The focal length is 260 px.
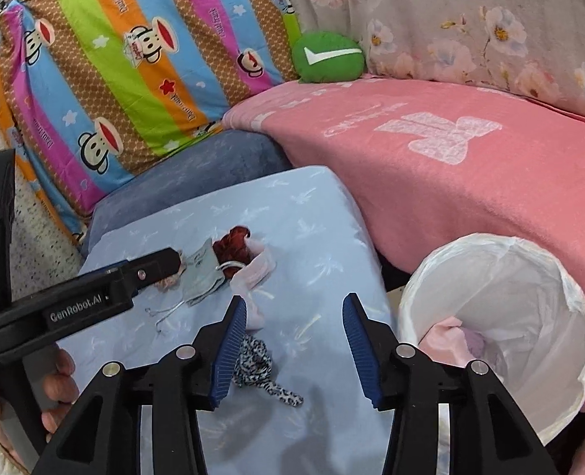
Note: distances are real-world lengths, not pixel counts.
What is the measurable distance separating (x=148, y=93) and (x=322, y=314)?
3.362 ft

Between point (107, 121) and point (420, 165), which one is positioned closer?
point (420, 165)

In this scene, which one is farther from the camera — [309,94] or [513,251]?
[309,94]

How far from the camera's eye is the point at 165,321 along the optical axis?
0.313 m

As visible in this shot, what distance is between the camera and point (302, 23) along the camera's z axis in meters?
0.991

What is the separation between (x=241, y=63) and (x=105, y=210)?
0.829 metres

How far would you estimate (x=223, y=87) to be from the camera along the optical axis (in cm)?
97.1

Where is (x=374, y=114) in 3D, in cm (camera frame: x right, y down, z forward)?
(20.6, -31.1, 57.8)

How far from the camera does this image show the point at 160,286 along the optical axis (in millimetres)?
370

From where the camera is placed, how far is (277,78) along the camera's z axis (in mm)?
1093

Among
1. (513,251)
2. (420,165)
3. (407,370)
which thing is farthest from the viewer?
(420,165)

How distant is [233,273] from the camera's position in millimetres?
339

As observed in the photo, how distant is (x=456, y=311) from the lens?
325 millimetres

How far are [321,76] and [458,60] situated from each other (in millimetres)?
646

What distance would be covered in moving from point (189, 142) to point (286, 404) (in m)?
1.101

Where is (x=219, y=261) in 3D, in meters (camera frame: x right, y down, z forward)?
(-0.101, 0.033, 0.348)

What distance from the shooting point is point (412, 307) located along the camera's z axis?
22.9 centimetres
